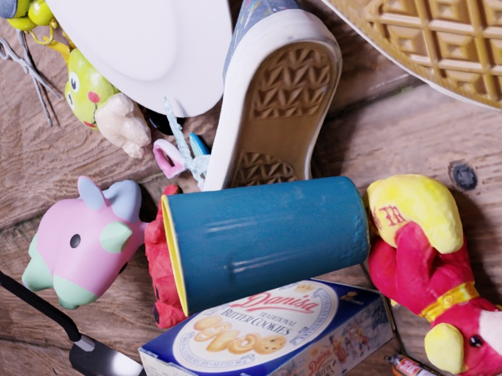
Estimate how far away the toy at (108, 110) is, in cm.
71.8
